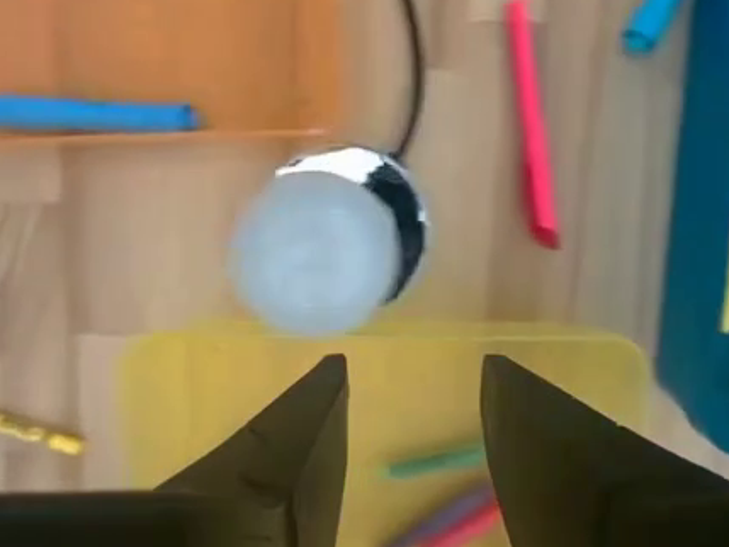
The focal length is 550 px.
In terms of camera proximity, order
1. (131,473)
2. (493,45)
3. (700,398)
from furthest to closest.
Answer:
1. (131,473)
2. (493,45)
3. (700,398)

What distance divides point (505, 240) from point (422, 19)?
0.132 meters

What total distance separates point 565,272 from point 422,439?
130 mm

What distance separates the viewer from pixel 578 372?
32.6 centimetres

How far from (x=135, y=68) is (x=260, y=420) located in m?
0.298

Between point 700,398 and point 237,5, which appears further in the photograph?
point 237,5

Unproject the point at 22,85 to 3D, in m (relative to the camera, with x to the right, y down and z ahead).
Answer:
(-0.196, -0.108, 0.317)

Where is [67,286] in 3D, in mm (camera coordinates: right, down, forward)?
(-178, 8, 329)

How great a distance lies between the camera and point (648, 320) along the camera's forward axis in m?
0.323

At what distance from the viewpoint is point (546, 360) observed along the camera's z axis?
32.6 cm

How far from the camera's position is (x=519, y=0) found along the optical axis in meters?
0.301

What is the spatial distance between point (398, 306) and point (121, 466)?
20.1 centimetres

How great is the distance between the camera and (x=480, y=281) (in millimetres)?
323

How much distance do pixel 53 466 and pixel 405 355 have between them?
233 millimetres

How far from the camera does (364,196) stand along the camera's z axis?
0.190 metres

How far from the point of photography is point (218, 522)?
0.114 feet

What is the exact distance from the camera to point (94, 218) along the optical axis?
0.324 m

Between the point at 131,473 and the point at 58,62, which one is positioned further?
the point at 131,473

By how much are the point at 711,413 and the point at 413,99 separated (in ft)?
0.742

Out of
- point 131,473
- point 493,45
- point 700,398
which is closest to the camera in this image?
point 700,398

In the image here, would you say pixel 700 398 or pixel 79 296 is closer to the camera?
pixel 700 398

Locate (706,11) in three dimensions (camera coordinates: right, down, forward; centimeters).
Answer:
(17.5, -13.5, 28.3)

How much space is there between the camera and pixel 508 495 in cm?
9.0
